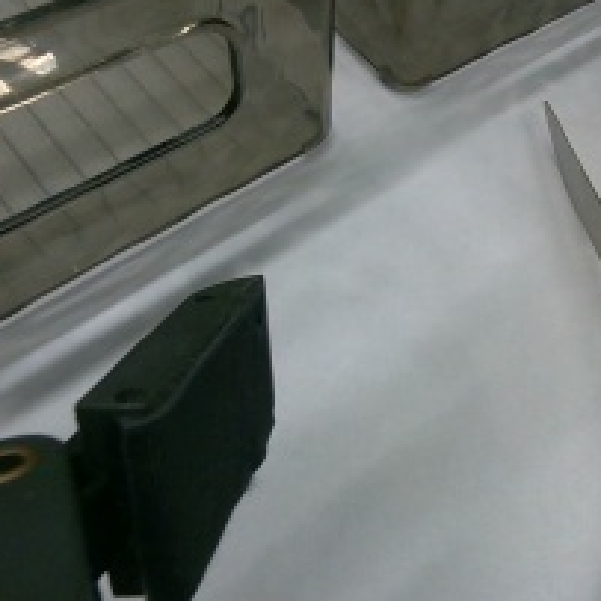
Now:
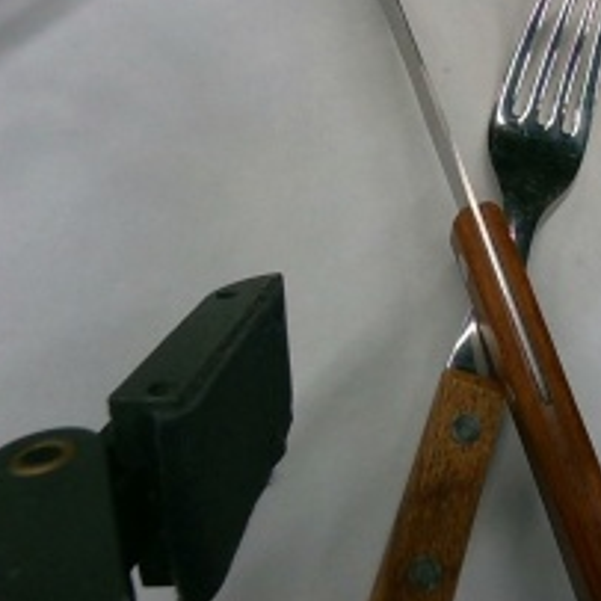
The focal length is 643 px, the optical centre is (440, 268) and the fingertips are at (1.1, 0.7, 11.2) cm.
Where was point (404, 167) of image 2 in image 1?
out of view
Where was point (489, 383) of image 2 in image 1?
out of view
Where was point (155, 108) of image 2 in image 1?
[414, 284]
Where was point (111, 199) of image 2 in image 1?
[380, 353]
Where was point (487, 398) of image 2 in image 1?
out of view
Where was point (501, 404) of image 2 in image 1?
out of view
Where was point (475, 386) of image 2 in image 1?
out of view
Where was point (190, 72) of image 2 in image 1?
[441, 260]
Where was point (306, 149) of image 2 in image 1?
[529, 327]
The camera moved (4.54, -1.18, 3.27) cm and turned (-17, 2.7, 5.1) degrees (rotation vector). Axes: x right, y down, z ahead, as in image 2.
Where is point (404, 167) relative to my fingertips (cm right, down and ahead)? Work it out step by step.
Same point in image 1: out of view, so can't triangulate
Depth by eye: about 14.7 cm
Right of the camera = (x - centre x) * depth / focal length = (404 - 440) * 14.7 / 643 = -0.8 cm
Down from the camera = (y - centre y) * depth / focal length = (167 - 268) * 14.7 / 643 = -2.3 cm
Offset = (right, down, depth) - fingertips = (-0.8, -2.3, 14.7) - (1.1, 0.7, 11.2) = (-1.9, -3.0, 3.5) cm
If I closed now, would that point be between the fingertips? no
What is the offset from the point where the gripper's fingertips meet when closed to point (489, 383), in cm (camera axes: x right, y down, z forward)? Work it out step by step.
Same point in image 1: out of view, so can't triangulate
Depth by eye: about 12.6 cm
Right of the camera = (x - centre x) * depth / focal length = (489 - 440) * 12.6 / 643 = 1.0 cm
Down from the camera = (y - centre y) * depth / focal length = (383 - 268) * 12.6 / 643 = 2.3 cm
Offset = (right, down, depth) - fingertips = (1.0, 2.3, 12.6) - (1.1, 0.7, 11.2) = (-0.1, 1.6, 1.4) cm
If I closed now, would that point be between the fingertips? no
